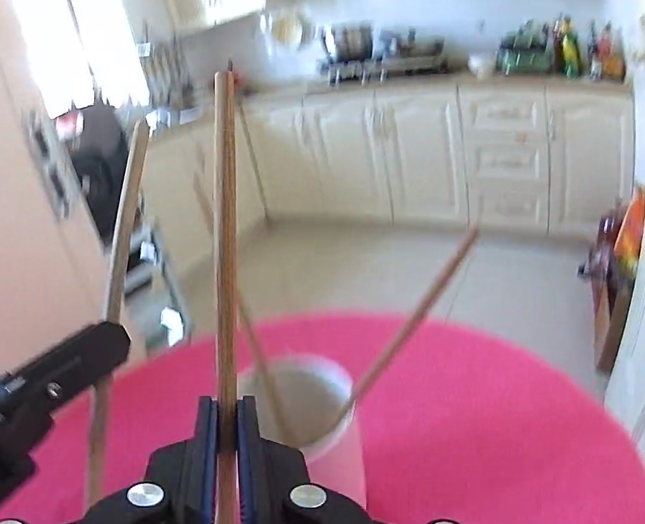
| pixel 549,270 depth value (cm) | 178.7 |
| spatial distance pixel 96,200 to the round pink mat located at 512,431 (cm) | 91.4 |
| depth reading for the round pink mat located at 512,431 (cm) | 29.8 |
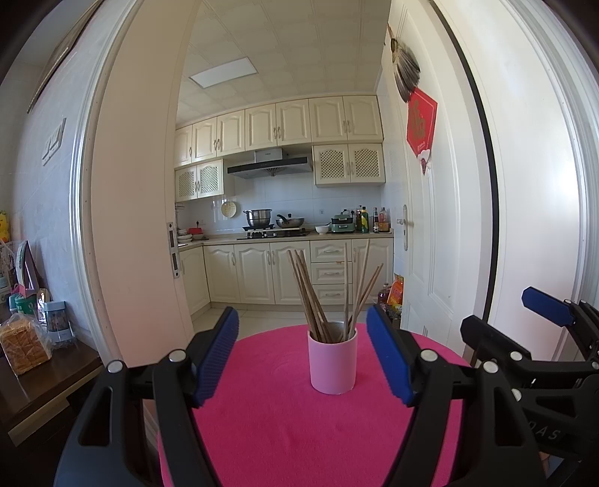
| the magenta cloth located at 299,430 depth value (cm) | 25.1 |
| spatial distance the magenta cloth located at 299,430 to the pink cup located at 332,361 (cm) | 11.8 |
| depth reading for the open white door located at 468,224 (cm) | 49.3 |
